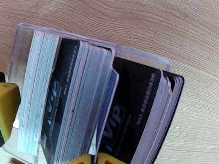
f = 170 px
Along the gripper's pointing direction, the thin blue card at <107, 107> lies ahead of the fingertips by 0.01 metres.
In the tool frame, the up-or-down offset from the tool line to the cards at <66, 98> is 0.03 metres up.
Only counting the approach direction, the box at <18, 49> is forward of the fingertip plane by 0.09 metres.
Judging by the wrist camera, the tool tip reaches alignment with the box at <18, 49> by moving up.
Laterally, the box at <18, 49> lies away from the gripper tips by 0.07 metres left.
